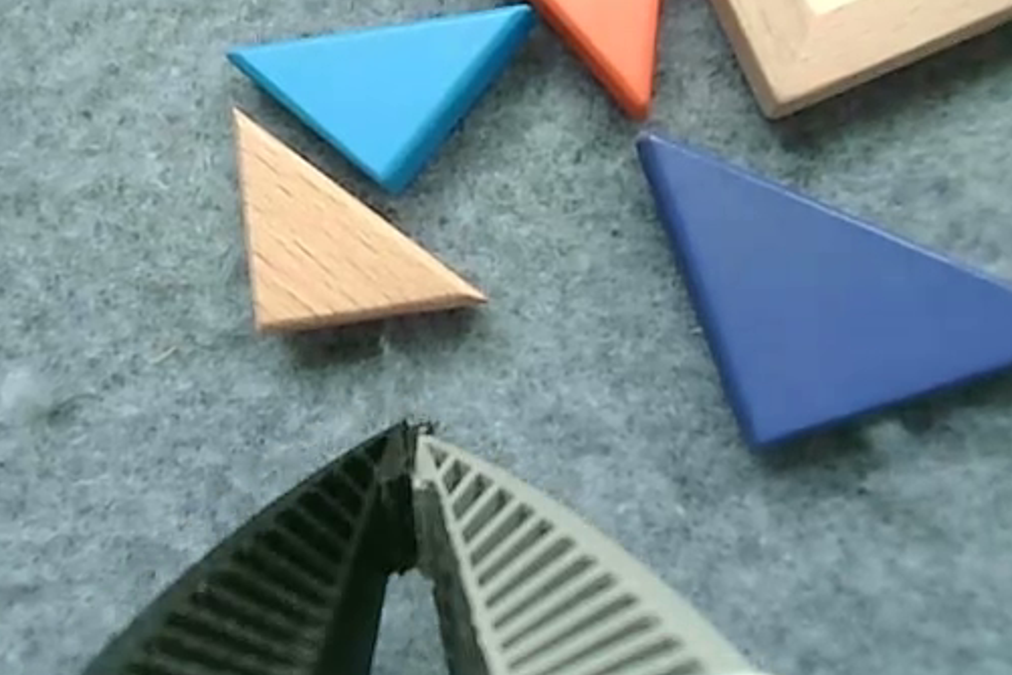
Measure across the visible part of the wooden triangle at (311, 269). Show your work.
Physical span ~ 2.3 cm
Edge pixels: (268, 328), (362, 202)
Span in the image = sqrt((362 - 268)**2 + (328 - 202)**2) = 157 px
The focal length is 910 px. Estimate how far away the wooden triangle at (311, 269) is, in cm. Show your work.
Depth = focal length * physical span / span in the image = 910 * 2.3 / 157 = 13.3 cm
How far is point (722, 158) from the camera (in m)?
0.136
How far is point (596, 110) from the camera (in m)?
0.139
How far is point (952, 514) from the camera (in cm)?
12.6
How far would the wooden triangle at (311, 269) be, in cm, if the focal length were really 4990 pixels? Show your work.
Depth = focal length * physical span / span in the image = 4990 * 2.3 / 157 = 73.1 cm
